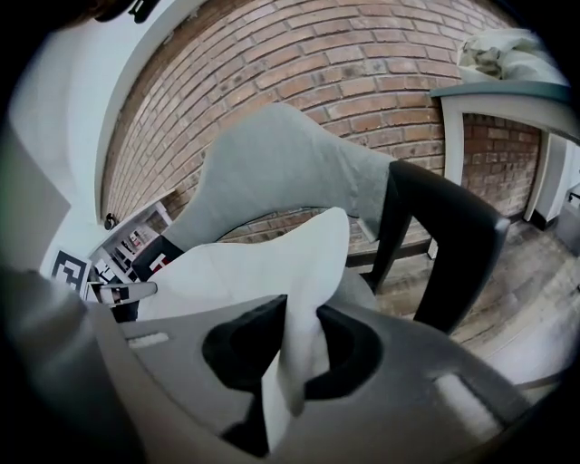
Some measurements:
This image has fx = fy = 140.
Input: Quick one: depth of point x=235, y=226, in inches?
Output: ~15.1 in
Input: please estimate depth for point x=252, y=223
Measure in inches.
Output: ~26.2 in
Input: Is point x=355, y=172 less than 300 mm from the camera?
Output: yes
